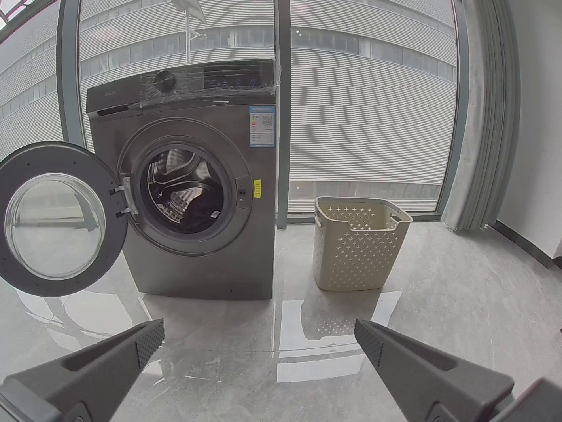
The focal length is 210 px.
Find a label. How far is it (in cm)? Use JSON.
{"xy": [260, 114], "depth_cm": 50.4}
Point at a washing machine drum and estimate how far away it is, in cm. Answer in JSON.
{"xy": [186, 192], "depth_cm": 65.5}
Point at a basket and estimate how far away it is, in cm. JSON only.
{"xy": [360, 234], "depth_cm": 70.1}
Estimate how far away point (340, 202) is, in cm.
90.6
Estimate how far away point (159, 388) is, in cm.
46.9
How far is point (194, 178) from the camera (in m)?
0.62
